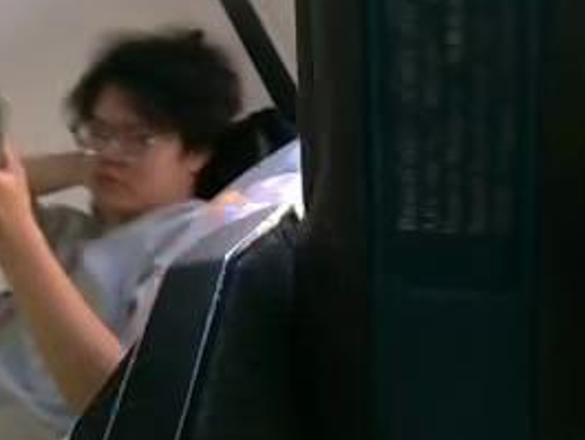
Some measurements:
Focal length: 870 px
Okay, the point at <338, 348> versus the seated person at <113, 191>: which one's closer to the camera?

The closer one is the point at <338, 348>.

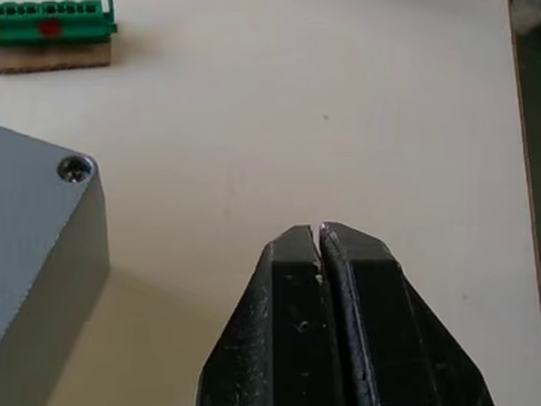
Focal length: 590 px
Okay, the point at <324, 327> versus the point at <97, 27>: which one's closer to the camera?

The closer one is the point at <324, 327>.

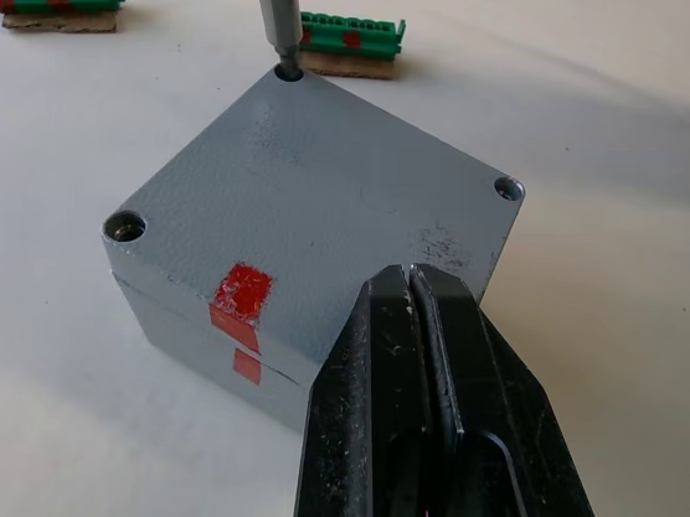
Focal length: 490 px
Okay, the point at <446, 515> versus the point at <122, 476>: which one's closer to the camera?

The closer one is the point at <446, 515>.

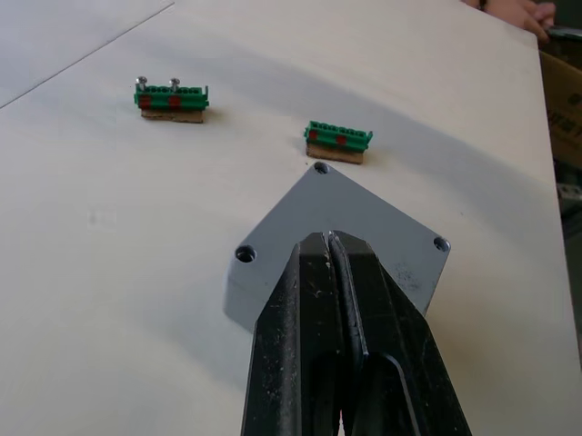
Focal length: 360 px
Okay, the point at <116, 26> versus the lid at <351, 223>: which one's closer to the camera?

The closer one is the lid at <351, 223>.

